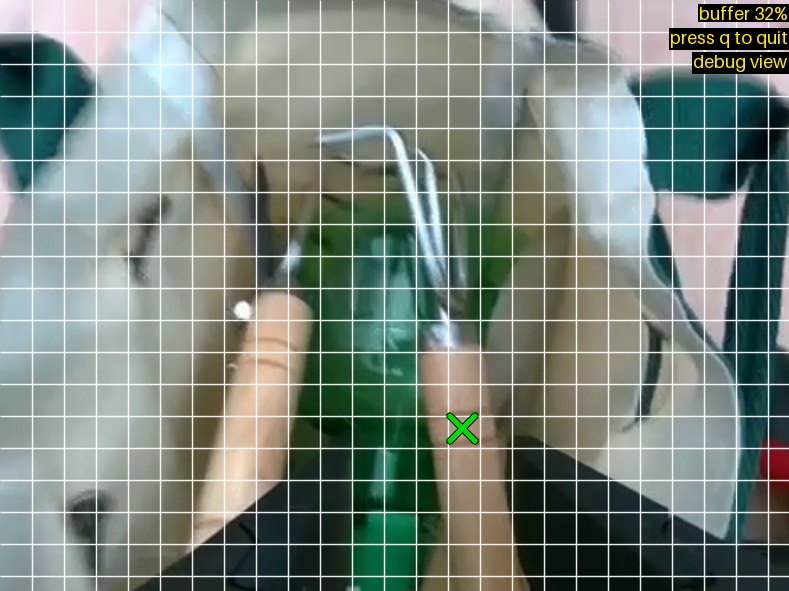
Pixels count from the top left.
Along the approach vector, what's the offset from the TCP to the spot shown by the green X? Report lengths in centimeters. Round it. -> 4
